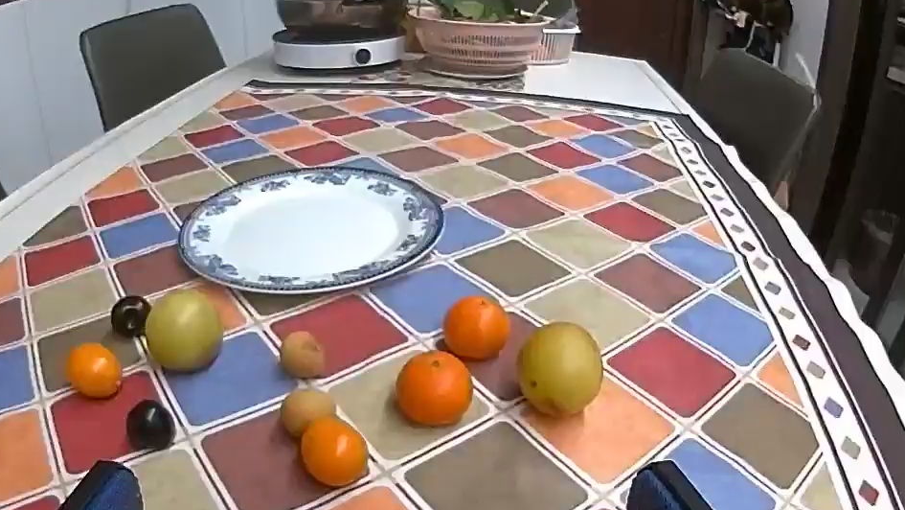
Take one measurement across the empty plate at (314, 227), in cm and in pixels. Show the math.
Actual size ≈ 22.0 cm
Edges: (177, 249), (444, 215)
Size in the image = √((444 - 177)² + (249 - 215)²) = 269 px
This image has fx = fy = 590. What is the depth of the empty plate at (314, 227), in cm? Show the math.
Depth = focal length × actual size / size in the image = 590 × 22.0 / 269 = 48.3 cm
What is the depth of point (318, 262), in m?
0.454
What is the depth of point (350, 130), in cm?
72.2
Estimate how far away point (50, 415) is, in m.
0.312
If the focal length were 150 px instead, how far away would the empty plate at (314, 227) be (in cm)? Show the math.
Depth = focal length × actual size / size in the image = 150 × 22.0 / 269 = 12.3 cm
